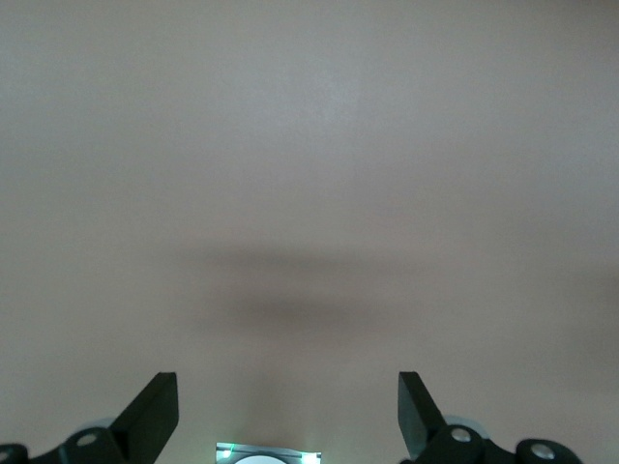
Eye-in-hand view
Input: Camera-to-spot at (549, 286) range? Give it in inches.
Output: The depth is 24.3 inches.
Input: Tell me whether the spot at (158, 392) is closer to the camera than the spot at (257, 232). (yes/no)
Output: Yes
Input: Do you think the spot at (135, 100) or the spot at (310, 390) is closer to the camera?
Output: It looks like the spot at (135, 100) is nearer.
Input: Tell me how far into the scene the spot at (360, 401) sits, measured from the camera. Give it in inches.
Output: The depth is 26.0 inches.
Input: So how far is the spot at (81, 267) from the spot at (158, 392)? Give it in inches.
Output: ~23.2 inches
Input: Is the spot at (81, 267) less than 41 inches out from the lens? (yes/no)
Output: Yes
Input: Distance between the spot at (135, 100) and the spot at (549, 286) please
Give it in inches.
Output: It comes to 28.6 inches.
